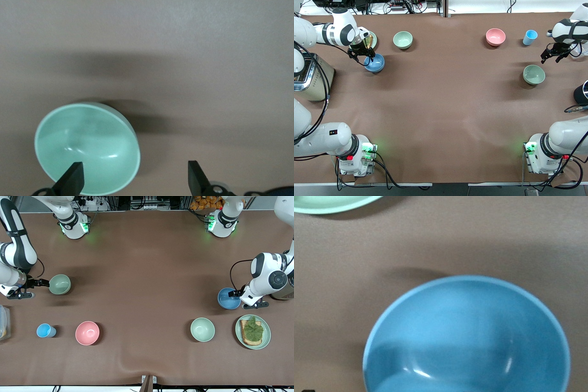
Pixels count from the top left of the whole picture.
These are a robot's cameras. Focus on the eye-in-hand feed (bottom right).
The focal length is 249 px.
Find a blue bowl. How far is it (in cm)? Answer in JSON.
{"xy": [467, 360], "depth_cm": 21.5}
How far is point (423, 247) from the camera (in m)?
0.196
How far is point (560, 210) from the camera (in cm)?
18.0
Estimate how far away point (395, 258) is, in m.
0.200
